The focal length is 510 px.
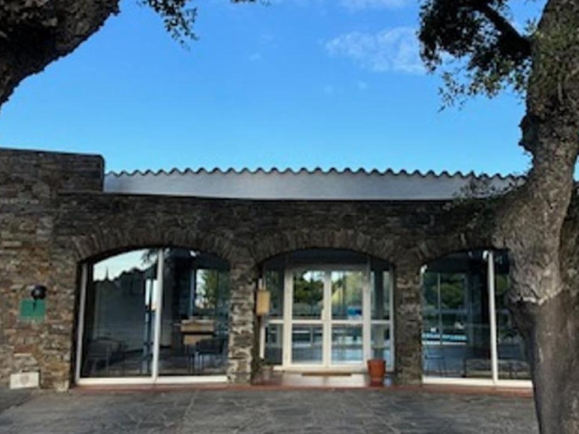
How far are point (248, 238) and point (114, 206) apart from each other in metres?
2.36

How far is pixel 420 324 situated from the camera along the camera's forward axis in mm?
8693

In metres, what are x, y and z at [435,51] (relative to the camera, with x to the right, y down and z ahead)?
(1.76, -1.94, 6.00)

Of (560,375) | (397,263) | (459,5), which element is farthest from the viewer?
(397,263)

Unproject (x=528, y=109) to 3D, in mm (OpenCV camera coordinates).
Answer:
(1592, -704, 3279)

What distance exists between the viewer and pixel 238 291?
8.93m

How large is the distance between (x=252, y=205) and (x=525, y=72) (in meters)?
6.35

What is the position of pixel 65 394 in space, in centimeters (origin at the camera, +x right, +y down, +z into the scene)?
(-349, 285, 834)

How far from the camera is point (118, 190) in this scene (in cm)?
1027

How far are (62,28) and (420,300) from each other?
7.02 meters

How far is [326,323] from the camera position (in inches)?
394

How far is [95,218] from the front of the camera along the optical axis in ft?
30.0

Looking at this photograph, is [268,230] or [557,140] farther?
[268,230]

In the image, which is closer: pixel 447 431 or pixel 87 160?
pixel 447 431

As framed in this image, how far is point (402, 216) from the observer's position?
8917mm

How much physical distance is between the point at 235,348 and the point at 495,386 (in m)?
4.58

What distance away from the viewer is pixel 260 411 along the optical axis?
6.89 meters

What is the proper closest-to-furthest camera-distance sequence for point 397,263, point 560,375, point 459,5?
1. point 560,375
2. point 459,5
3. point 397,263

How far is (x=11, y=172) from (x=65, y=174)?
2.88 ft

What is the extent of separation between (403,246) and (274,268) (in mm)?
2714

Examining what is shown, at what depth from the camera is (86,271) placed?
9242mm

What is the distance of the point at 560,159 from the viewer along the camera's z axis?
3.08 meters

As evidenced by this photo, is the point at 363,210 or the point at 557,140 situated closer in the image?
the point at 557,140
